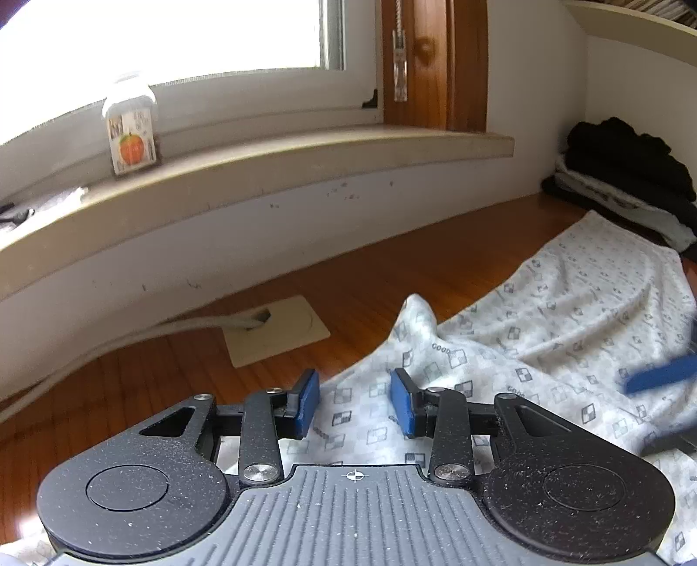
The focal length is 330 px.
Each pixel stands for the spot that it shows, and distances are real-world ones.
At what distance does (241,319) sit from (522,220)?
385 mm

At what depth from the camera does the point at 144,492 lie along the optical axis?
49 millimetres

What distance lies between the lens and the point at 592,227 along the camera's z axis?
15.42 inches

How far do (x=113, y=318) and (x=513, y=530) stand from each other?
26.2cm

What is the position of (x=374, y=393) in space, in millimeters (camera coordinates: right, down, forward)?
(9, 44, 148)

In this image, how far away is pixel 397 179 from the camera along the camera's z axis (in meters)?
0.318

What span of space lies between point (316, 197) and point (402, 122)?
186 mm

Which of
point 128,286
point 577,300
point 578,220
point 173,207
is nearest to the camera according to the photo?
point 173,207

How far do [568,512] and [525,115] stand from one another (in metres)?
0.553

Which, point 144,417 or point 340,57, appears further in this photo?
point 340,57

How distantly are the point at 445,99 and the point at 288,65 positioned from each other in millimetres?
183

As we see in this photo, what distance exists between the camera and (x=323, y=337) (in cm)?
21.6

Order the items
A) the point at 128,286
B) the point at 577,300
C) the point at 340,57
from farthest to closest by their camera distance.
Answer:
the point at 340,57 → the point at 577,300 → the point at 128,286

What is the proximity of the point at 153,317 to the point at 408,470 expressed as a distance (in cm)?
23.0

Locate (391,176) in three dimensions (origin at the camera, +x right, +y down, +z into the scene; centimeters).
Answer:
(3.6, -12.3, 31.2)

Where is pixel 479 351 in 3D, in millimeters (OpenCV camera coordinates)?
(60, 25, 151)

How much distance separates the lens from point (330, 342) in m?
0.212

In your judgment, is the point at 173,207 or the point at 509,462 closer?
the point at 509,462

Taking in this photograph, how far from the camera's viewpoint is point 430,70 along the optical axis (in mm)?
299

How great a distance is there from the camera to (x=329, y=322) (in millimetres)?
230

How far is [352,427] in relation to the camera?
5.33 inches

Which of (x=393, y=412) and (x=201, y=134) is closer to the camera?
(x=393, y=412)

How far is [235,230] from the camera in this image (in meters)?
0.237
